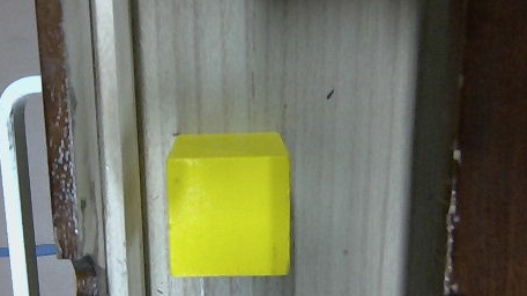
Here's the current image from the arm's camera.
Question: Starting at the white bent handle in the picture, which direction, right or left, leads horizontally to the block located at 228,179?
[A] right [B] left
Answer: A

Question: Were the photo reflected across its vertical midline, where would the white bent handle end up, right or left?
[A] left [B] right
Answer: B

